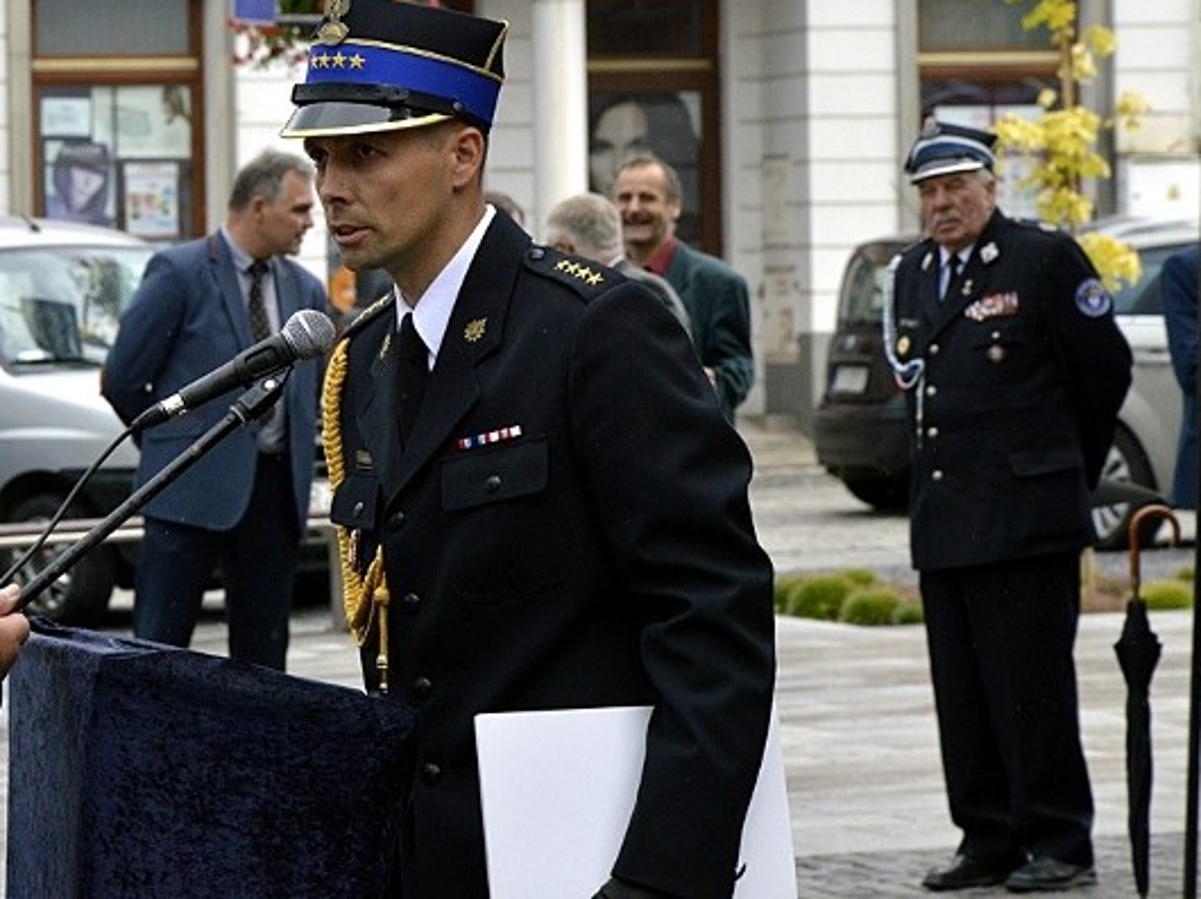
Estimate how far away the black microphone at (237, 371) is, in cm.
463.7
